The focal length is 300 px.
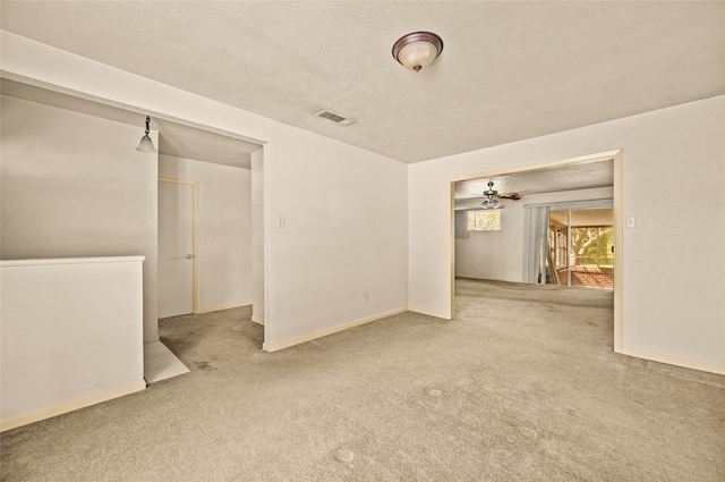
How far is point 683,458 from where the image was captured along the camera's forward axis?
66.7 inches

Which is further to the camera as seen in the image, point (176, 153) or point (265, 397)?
point (176, 153)

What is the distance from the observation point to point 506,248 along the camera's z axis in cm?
909

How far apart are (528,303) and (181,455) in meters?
5.85

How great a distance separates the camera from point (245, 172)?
5.53m

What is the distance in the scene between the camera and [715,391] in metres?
2.43

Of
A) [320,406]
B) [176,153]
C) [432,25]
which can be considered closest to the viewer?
[432,25]

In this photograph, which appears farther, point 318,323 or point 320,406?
point 318,323

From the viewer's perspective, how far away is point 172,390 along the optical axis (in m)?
2.45

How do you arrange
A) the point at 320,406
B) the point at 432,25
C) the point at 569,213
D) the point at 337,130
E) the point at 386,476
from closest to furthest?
1. the point at 386,476
2. the point at 432,25
3. the point at 320,406
4. the point at 337,130
5. the point at 569,213

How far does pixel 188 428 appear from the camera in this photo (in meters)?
1.96

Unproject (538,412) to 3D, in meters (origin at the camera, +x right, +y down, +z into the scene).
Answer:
(1.25, 1.21, 2.15)

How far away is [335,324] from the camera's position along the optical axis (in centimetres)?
403

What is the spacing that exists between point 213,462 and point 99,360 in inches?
53.1

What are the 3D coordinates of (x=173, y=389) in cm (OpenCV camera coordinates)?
(-153, 121, 246)

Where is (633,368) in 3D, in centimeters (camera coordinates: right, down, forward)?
(258, 121, 288)

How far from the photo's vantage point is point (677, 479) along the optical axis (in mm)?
1552

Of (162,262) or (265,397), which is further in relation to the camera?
(162,262)

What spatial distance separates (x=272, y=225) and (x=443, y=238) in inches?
104

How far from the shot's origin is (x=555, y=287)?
25.1ft

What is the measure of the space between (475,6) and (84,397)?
144 inches

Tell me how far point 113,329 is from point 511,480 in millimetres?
2830

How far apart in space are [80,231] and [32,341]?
150cm
